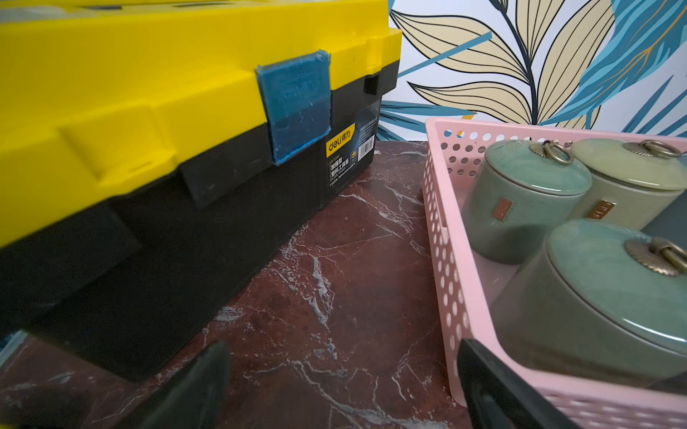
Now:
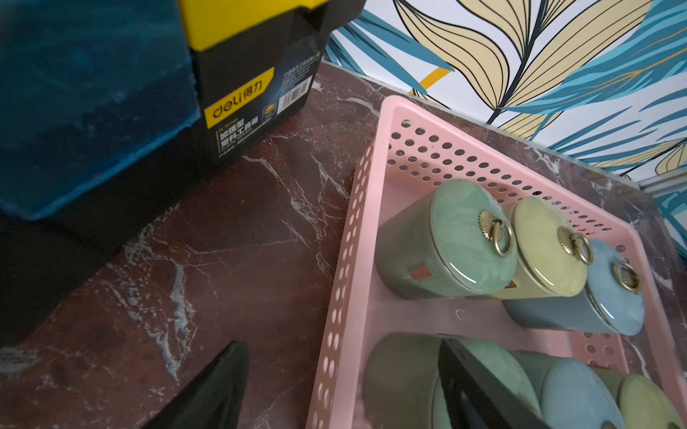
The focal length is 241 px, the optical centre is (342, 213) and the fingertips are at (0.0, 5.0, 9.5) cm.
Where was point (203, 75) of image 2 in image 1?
[333, 105]
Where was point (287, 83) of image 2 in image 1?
[362, 137]
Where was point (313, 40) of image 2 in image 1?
[372, 106]
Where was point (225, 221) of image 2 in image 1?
[338, 230]
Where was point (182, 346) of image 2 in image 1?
[326, 306]
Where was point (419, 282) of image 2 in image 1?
[505, 221]
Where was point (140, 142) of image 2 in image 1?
[312, 135]
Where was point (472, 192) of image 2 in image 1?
[519, 144]
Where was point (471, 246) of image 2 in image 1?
[533, 164]
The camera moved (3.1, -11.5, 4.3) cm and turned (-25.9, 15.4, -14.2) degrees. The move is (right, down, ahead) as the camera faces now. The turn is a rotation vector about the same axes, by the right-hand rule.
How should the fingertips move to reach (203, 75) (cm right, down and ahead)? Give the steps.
Match in image 1: (333, 105)
Lens distortion: small
Without the rotation = (333, 105) rotated by (25.9, -15.4, 14.2) degrees = (305, -92)
Shift in y = -92 - 75 = -167 px
Pixels from centre = -92 - 213 = -305 px
Depth = (focal length * move down - pixels from centre * move ahead) / shift = (241 * (-11.5) - (-305) * 4.3) / (-167) = (-2771.5 - (-1311.5)) / (-167) = -1460 / (-167) = 8.7 cm
Right of the camera ≈ -5.1 cm
Down from the camera ≈ -4.7 cm
From the fingertips = (right, down, depth) - fingertips = (-5.1, -4.7, 8.7) - (0.0, 5.0, 9.5) = (-5.1, -9.7, -0.8) cm
If I closed now, would that point be between the fingertips? no
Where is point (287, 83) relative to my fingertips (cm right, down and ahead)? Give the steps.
Match in image 1: (362, 137)
Lens distortion: small
Without the rotation = (362, 137) rotated by (25.9, -15.4, 14.2) degrees = (333, -13)
Shift in y = -13 - 83 = -96 px
Pixels from centre = -13 - 213 = -226 px
Depth = (focal length * move down - pixels from centre * move ahead) / shift = (241 * (-11.5) - (-226) * 4.3) / (-96) = (-2771.5 - (-971.8)) / (-96) = -1799.7 / (-96) = 18.7 cm
Right of the camera ≈ -4.3 cm
Down from the camera ≈ -9.4 cm
From the fingertips = (right, down, depth) - fingertips = (-4.3, -9.4, 18.7) - (0.0, 5.0, 9.5) = (-4.3, -14.4, 9.2) cm
If I closed now, would that point be between the fingertips? no
